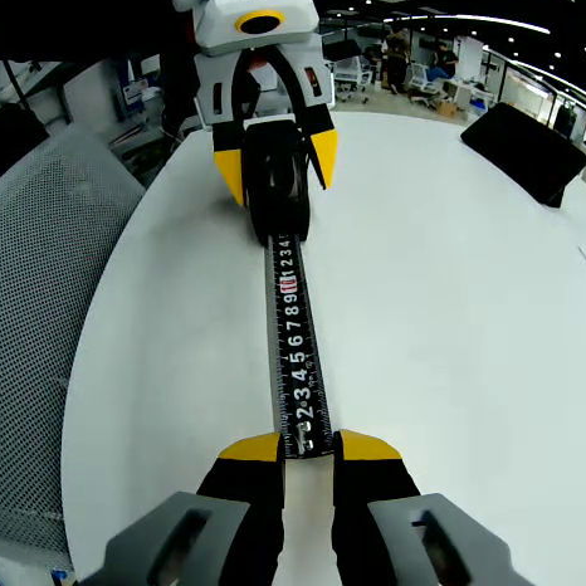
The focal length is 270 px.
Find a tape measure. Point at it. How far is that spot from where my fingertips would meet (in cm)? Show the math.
Where the fingertips would meet: pixel (317, 422), depth: about 12.5 cm
Tape measure: pixel (304, 428), depth: about 11.5 cm
Forward = object depth - fingertip depth = 11.5 - 12.5 = -1.0 cm
Right of the fingertips: about -0.6 cm
Down from the fingertips: about -0.2 cm
Straight-line distance = sqrt(forward^2 + right^2 + down^2) = sqrt((-1.0)^2 + (-0.6)^2 + (-0.2)^2) = 1.2 cm
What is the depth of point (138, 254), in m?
0.219
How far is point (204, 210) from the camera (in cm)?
25.2
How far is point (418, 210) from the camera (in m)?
0.235
